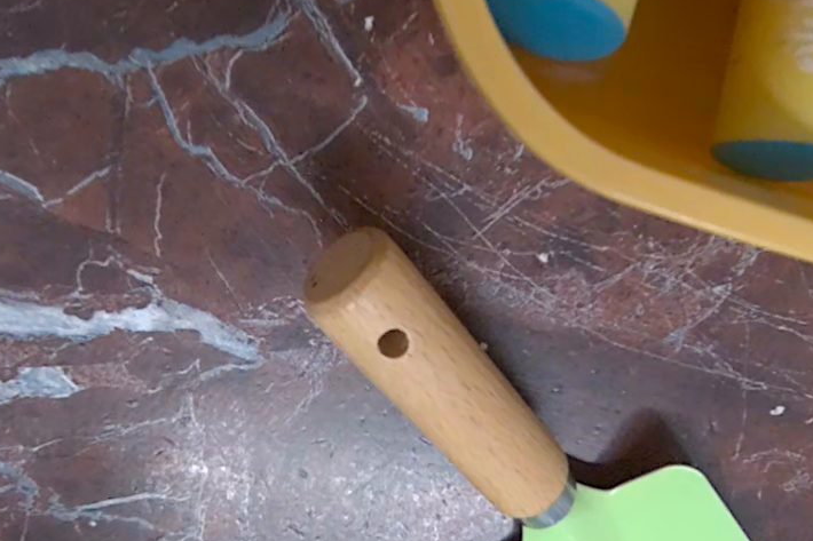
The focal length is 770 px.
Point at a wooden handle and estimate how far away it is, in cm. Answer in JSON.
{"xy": [375, 302], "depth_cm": 15.0}
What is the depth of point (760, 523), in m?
0.221
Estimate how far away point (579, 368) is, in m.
0.200
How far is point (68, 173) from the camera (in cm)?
17.4
